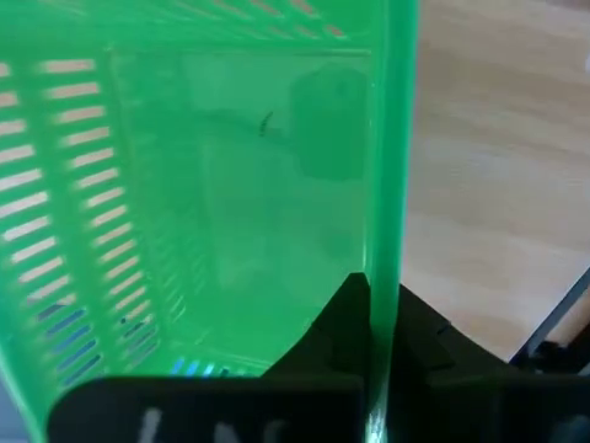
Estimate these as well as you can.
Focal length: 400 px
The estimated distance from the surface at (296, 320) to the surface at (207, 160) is 0.105 m.
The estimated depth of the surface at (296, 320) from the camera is 0.234 m.
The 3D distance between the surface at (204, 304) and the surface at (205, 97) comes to 0.123 m.
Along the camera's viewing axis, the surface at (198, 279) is 0.240 m out.
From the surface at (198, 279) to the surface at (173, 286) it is 0.014 m.
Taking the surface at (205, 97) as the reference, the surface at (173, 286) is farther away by 0.050 m.
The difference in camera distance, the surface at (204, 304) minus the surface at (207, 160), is 0.042 m.
